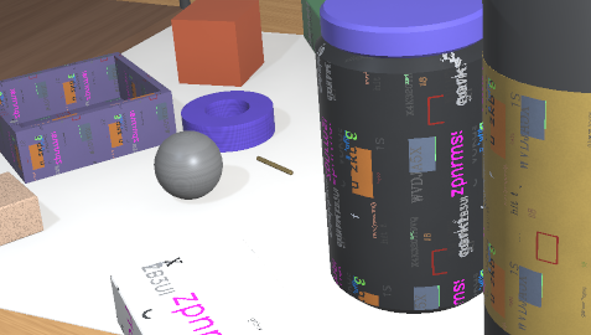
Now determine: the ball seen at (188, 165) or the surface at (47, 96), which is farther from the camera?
surface at (47, 96)

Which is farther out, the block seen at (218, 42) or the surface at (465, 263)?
block seen at (218, 42)

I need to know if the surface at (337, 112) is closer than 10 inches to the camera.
No

